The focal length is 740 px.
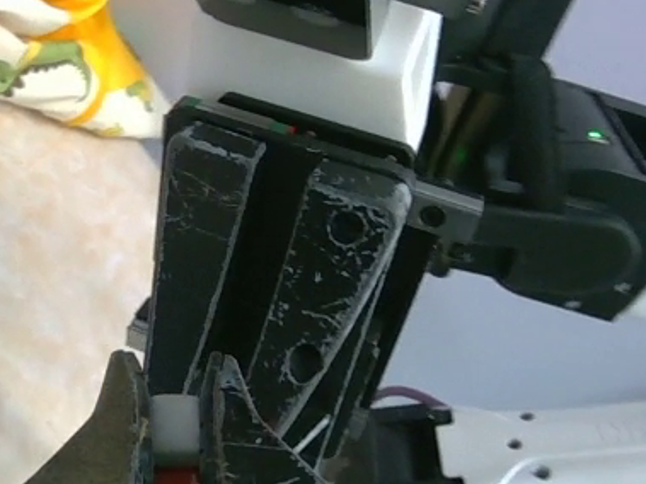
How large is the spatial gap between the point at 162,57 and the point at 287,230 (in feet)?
1.691

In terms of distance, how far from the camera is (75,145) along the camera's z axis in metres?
0.516

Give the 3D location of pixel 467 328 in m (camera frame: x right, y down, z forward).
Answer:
(0.133, 0.083, 0.734)

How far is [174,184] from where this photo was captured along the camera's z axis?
169 mm

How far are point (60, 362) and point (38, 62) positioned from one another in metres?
0.193

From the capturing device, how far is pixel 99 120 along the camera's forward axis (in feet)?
1.731

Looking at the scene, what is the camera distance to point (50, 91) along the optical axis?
47.3 cm

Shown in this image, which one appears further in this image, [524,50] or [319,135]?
[524,50]

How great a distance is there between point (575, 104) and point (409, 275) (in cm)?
12.5

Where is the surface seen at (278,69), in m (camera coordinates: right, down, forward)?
(-0.011, -0.041, 0.178)

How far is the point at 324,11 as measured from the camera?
0.488 ft

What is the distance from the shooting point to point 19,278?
1.329ft

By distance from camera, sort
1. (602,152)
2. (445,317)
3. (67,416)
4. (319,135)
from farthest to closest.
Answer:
(445,317)
(67,416)
(602,152)
(319,135)

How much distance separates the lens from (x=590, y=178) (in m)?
0.254

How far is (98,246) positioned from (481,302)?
0.382m

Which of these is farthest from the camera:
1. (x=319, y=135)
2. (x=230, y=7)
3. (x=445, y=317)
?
(x=445, y=317)

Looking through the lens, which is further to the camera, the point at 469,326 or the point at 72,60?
the point at 469,326

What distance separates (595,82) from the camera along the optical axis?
61.2 centimetres

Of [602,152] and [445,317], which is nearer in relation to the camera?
[602,152]

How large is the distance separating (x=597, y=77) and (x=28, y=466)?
19.60 inches

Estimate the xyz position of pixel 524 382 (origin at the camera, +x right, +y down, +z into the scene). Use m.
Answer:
(0.187, 0.136, 0.746)

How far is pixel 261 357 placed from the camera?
0.564 feet

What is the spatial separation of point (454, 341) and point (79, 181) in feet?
1.328
